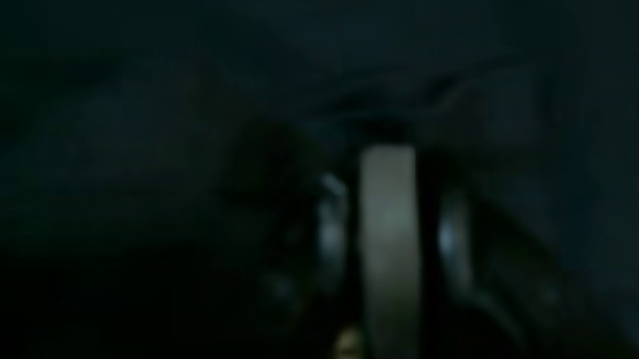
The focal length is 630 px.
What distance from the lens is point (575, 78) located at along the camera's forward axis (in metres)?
0.131

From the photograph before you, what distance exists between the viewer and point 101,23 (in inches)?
5.29

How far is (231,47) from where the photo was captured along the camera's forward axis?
0.134 meters

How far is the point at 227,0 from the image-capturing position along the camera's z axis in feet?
0.441
